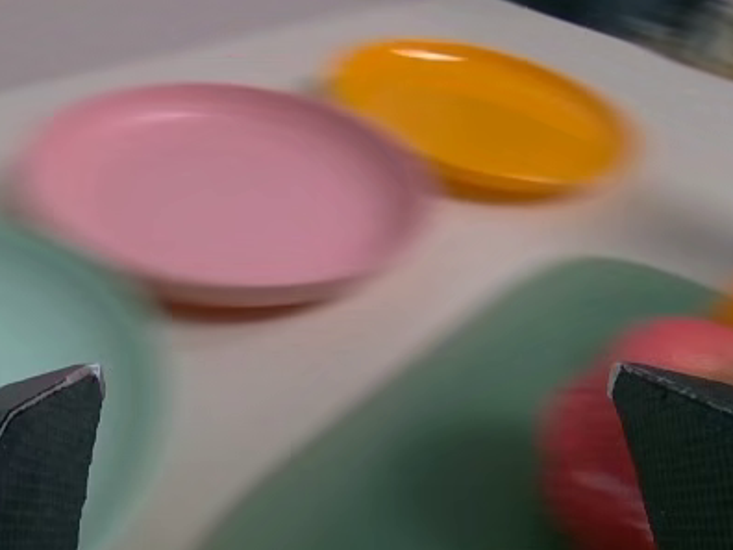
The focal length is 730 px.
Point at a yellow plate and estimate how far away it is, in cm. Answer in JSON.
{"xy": [552, 119], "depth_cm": 50.1}
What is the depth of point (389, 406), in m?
0.266
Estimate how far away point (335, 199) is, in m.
0.367
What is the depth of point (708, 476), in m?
0.080
